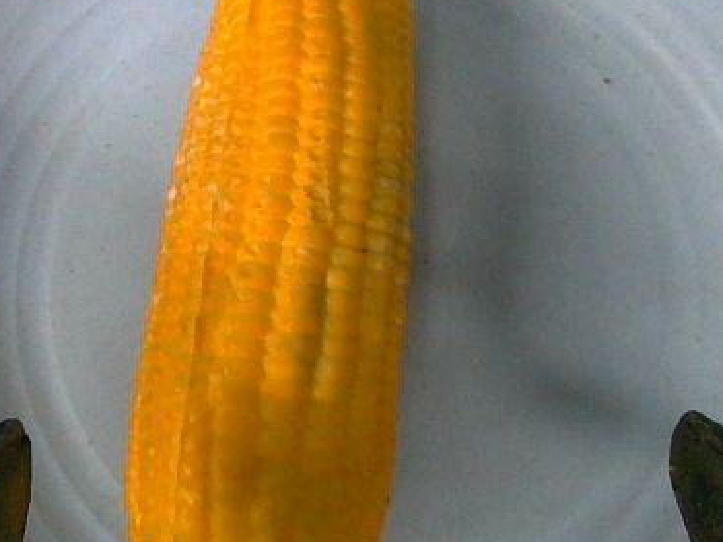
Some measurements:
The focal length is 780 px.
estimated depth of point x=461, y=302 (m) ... 0.184
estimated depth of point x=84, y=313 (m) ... 0.176
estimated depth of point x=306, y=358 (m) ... 0.133
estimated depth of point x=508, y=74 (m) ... 0.199
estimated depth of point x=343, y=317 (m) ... 0.137
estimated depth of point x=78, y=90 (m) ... 0.185
